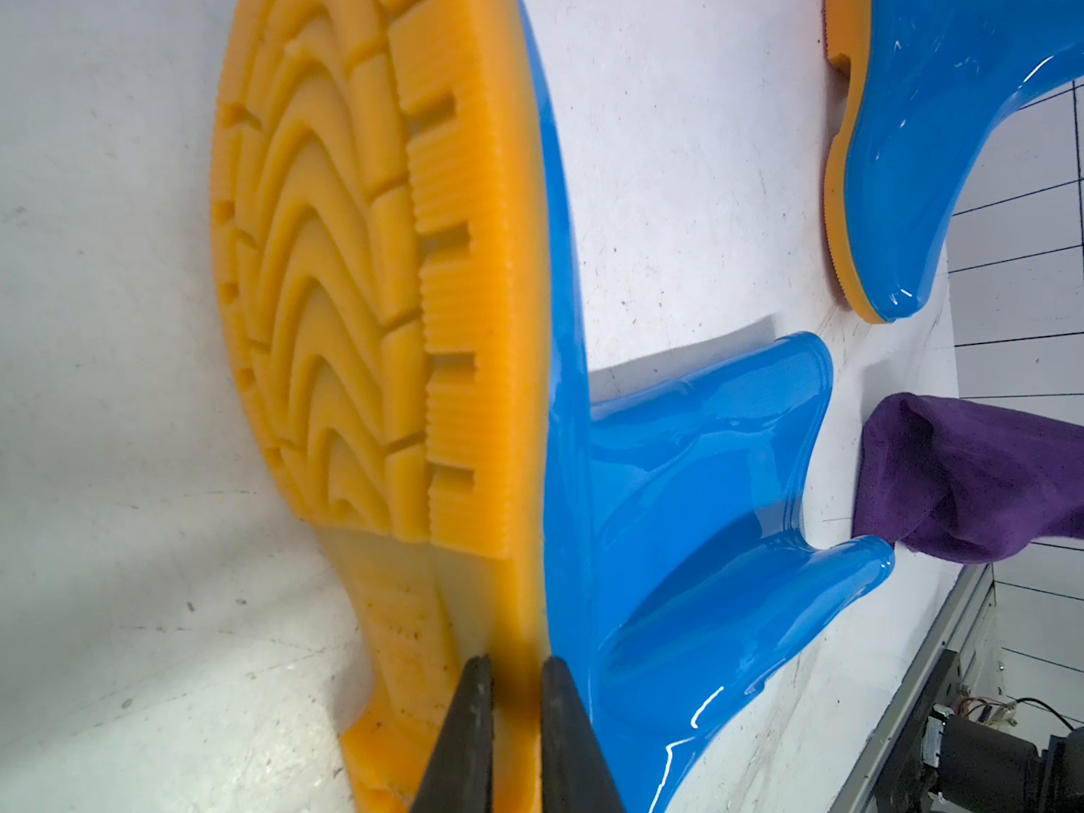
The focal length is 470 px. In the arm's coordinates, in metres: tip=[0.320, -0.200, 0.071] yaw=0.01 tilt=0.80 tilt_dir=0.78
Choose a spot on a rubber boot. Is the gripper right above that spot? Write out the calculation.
Rubber boot: at (947, 58)
Spot straight below the gripper: (498, 676)
Offset right in the picture ≈ 0.313 m
Offset up in the picture ≈ 0.253 m
Picture right, in the arm's axes = (cos(yaw), sin(yaw)) = (cos(0.01), sin(0.01)) = (1.000, 0.010)
Picture up, in the arm's axes = (-sin(yaw), cos(yaw)) = (-0.010, 1.000)
Move = offset right · picture right + offset up · picture up = 0.313 · (1.000, 0.010) + 0.253 · (-0.010, 1.000) = (0.310, 0.256) m
New position = tip + move = (0.320, -0.200) + (0.310, 0.256) = (0.630, 0.056) m
Distance to move = √(0.310² + 0.256²) = 0.402 m
Lined up (within 0.02 m)? 0.402 ≥ 0.02, so no
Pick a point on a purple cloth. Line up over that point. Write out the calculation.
Purple cloth: at (980, 478)
Spot straight below the gripper: (498, 676)
Offset right in the picture ≈ 0.381 m
Offset up in the picture ≈ 0.018 m
Picture right, in the arm's axes = (cos(yaw), sin(yaw)) = (cos(0.01), sin(0.01)) = (1.000, 0.010)
Picture up, in the arm's axes = (-sin(yaw), cos(yaw)) = (-0.010, 1.000)
Move = offset right · picture right + offset up · picture up = 0.381 · (1.000, 0.010) + 0.018 · (-0.010, 1.000) = (0.381, 0.022) m
New position = tip + move = (0.320, -0.200) + (0.381, 0.022) = (0.701, -0.178) m
Distance to move = √(0.381² + 0.022²) = 0.382 m
Lined up to begin with (within 0.02 m)? 0.382 ≥ 0.02, so no
